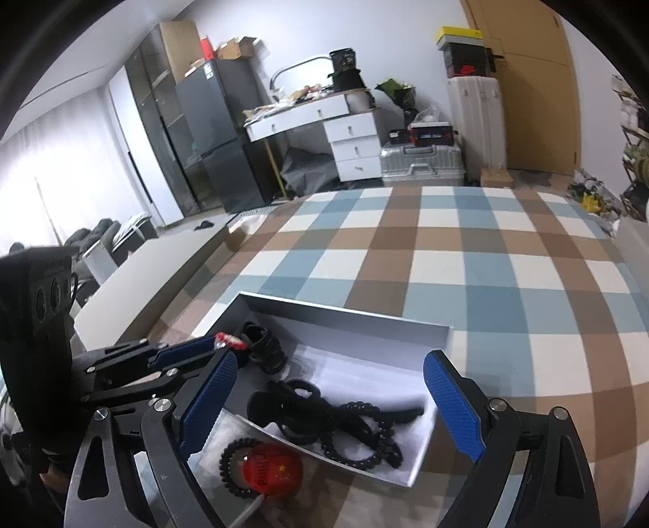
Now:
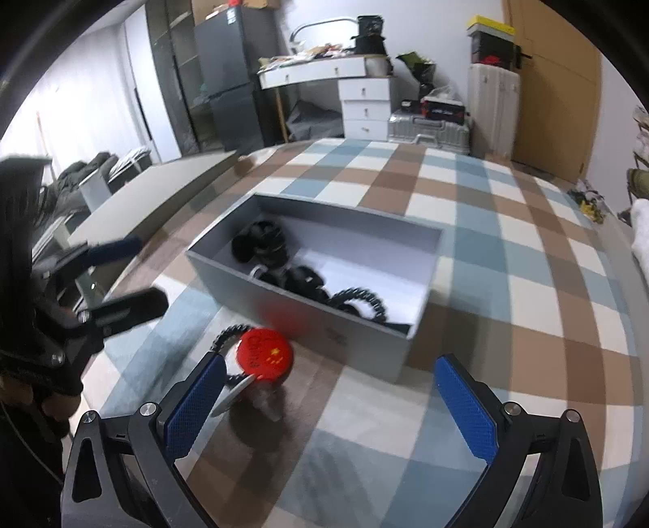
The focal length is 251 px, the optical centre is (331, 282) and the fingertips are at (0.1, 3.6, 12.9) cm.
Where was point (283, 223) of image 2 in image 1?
[276, 323]
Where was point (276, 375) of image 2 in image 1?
[285, 492]
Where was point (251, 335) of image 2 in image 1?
[256, 451]
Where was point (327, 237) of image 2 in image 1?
[324, 336]
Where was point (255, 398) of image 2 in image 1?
[267, 513]
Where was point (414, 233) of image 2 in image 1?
[419, 331]
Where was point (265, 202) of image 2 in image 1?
[254, 302]
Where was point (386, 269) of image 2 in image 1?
[392, 363]
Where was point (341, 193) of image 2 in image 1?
[338, 264]
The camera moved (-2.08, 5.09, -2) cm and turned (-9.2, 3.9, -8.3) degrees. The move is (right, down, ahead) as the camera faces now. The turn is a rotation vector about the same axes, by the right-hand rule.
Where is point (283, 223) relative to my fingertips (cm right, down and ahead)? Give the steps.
In image 1: (276, 323)
Lens distortion: small
Corrected for the turn = (276, 323) rotated by (9.2, -3.9, 8.3) degrees = (256, 273)
Parallax in y = 273 - 223 = 50 px
Pixels from centre = 273 - 282 = -9 px
Depth = (focal length · move down - pixels from centre · move ahead) / parallax = (251 · 5.09 - (-9) · (-2)) / 50 = (1277.59 - 18) / 50 = 1259.59 / 50 = 25.2 cm
Right of the camera ≈ -5.0 cm
Down from the camera ≈ -6.0 cm
From the fingertips = (right, down, depth) - fingertips = (-5.0, -6.0, 25.2) - (0.1, 3.6, 12.9) = (-5.1, -9.6, 12.3) cm
Would the fingertips close on that exact spot? no
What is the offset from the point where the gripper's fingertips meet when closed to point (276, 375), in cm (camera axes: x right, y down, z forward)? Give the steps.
In image 1: (285, 492)
Lens distortion: too large to triangulate
Depth ≈ 16.4 cm
Right of the camera ≈ -3.9 cm
Down from the camera ≈ 6.5 cm
From the fingertips = (right, down, depth) - fingertips = (-3.9, 6.5, 16.4) - (0.1, 3.6, 12.9) = (-4.0, 2.9, 3.5) cm
Would the fingertips close on that exact spot? no
